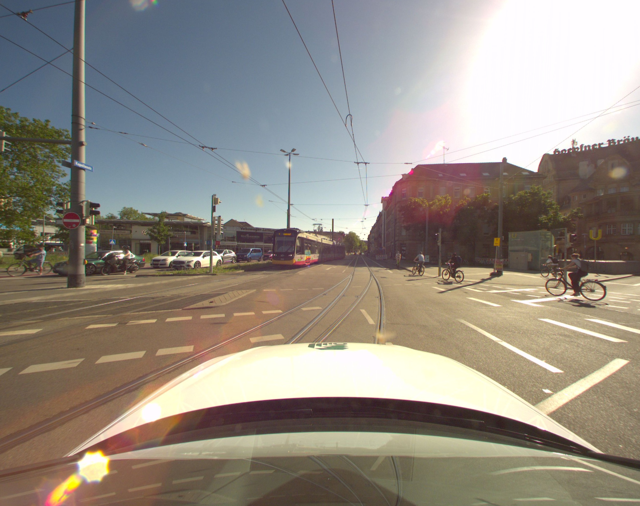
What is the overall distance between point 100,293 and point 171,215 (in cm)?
5903

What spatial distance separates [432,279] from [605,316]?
31.6ft

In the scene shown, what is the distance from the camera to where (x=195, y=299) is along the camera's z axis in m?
8.48

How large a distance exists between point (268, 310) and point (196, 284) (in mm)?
6455

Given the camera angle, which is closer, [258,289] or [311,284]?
[258,289]

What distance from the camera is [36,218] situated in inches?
1241

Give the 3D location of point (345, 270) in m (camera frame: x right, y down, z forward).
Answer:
(1.85, 1.67, 21.37)

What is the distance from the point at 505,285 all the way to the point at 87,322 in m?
17.3

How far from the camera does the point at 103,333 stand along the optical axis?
15.1 ft

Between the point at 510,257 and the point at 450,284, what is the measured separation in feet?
66.7

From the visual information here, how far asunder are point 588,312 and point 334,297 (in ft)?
23.7

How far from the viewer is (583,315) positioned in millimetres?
6171

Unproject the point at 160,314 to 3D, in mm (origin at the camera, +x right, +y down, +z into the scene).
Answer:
(-4099, 1542, 5972)

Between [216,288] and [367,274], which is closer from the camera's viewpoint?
[216,288]

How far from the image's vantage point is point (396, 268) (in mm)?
27151

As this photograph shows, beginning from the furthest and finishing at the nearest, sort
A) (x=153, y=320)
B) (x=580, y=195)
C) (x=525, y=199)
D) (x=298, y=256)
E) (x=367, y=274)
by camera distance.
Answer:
(x=580, y=195), (x=525, y=199), (x=298, y=256), (x=367, y=274), (x=153, y=320)

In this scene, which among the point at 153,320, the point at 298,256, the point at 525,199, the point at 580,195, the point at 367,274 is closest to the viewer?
the point at 153,320

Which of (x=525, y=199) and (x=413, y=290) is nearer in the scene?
(x=413, y=290)

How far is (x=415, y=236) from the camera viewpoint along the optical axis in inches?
1773

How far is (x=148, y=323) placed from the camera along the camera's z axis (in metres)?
5.23

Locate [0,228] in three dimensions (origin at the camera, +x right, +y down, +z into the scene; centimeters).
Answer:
(-3833, -268, 2833)

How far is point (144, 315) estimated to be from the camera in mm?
5830

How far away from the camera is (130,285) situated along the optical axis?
10.4 metres
